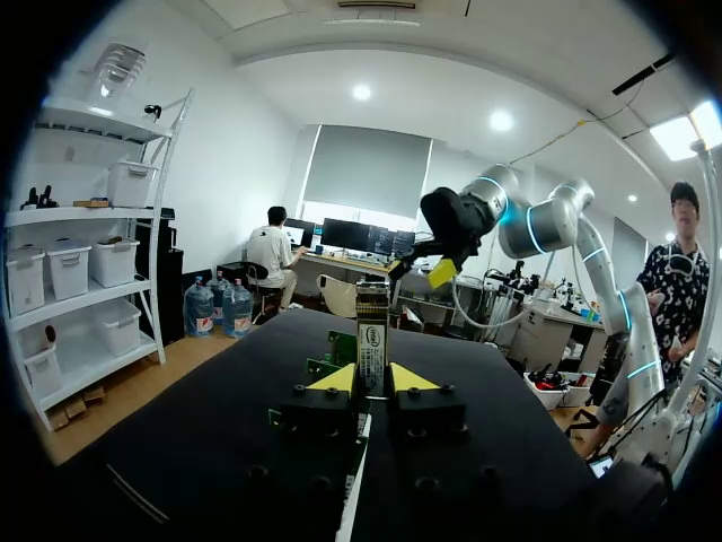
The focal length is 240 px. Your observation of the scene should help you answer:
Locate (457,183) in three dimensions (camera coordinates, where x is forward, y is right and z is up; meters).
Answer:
(2.848, 1.136, 1.233)

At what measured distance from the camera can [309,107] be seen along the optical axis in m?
2.40

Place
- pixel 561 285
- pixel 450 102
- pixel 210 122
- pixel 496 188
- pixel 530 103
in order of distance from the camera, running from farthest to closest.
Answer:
1. pixel 561 285
2. pixel 450 102
3. pixel 210 122
4. pixel 530 103
5. pixel 496 188

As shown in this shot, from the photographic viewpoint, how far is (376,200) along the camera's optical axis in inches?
119.78

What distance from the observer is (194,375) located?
290mm

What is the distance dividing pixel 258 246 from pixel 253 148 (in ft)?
4.05

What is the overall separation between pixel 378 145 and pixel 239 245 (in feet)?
7.39

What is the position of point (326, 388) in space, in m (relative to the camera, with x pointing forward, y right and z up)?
(0.091, -0.019, -0.048)

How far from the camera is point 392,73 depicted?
1540mm

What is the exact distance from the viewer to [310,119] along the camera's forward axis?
9.094 feet

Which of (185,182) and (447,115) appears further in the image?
(447,115)

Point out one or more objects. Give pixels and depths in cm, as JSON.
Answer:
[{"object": "module", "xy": [372, 334], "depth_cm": 11.7}]

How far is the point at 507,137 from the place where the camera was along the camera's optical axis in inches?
81.72

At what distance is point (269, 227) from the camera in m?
2.20

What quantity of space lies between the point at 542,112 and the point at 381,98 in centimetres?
164.9

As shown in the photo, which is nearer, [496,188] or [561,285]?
[496,188]

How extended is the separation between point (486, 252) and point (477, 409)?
9.419 feet

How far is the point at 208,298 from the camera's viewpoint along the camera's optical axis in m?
1.55
